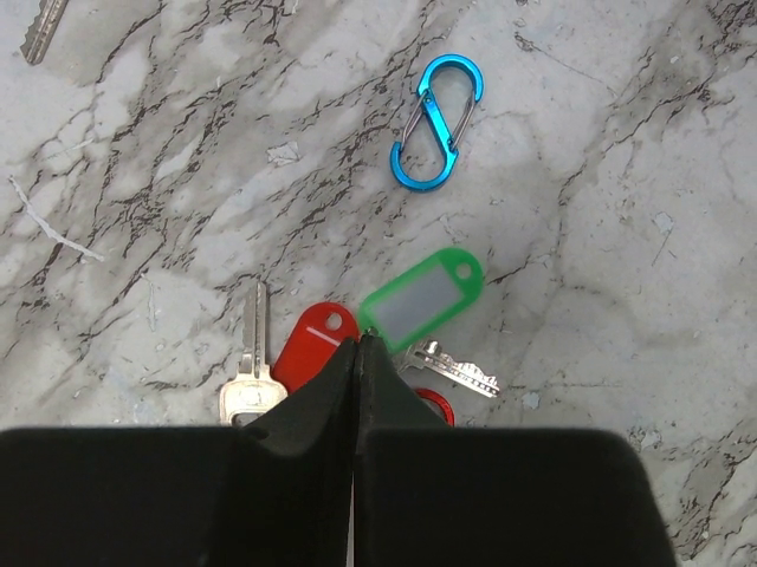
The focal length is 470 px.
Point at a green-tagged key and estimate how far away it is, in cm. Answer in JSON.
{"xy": [438, 288], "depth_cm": 16.0}
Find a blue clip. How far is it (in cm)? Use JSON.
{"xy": [427, 105], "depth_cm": 16.3}
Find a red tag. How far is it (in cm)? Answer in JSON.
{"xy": [327, 324], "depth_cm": 15.8}
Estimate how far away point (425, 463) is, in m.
0.032
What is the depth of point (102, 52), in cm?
16.3
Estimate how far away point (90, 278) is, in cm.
15.7
